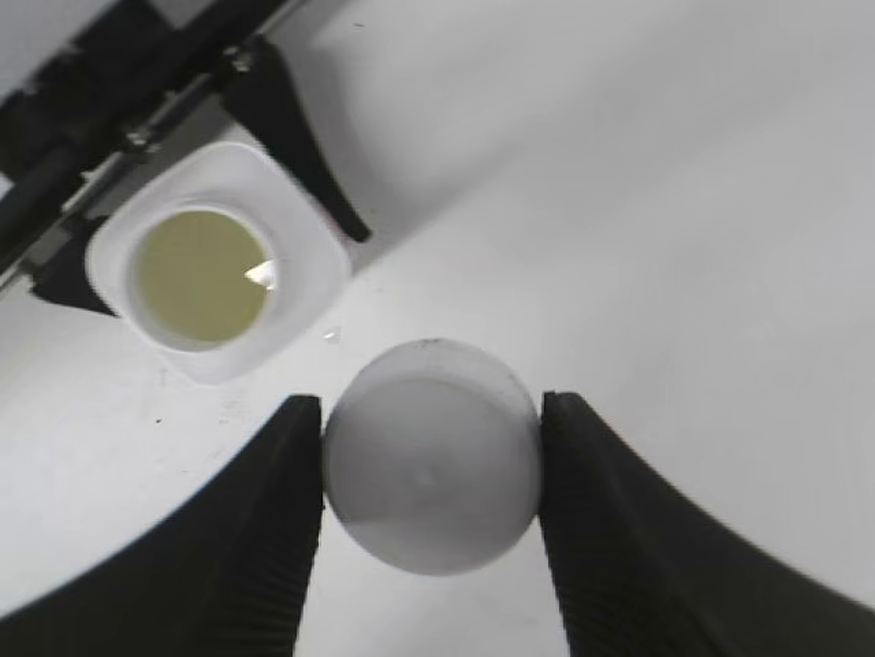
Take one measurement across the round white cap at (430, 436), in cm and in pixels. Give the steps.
True size ≈ 4.0 cm
Opposite edges: (428, 340), (435, 575)
Size in the image = √((435 − 428)² + (575 − 340)²) = 235 px
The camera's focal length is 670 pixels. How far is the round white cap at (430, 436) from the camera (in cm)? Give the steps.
Depth = focal length × true size ÷ size in the image = 670 × 4.0 ÷ 235 = 11.4 cm
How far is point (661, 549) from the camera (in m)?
0.07
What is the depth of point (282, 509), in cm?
8.9
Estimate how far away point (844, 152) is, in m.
0.27
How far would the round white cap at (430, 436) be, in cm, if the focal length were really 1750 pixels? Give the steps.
Depth = focal length × true size ÷ size in the image = 1750 × 4.0 ÷ 235 = 29.8 cm
